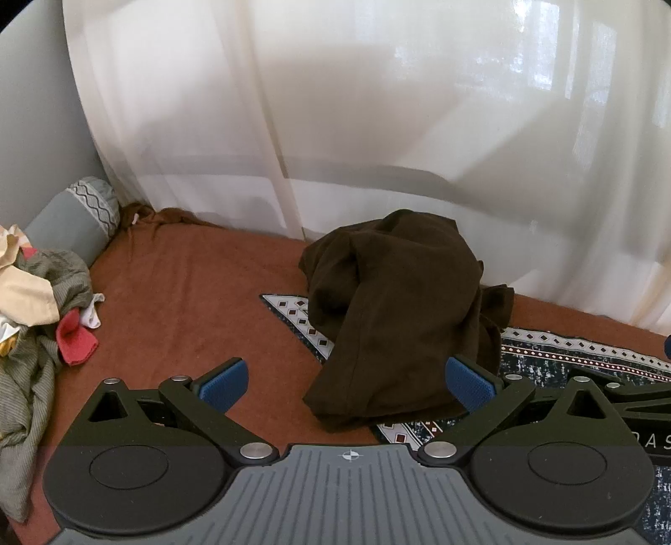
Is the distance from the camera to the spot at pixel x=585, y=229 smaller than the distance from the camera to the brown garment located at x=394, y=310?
nope

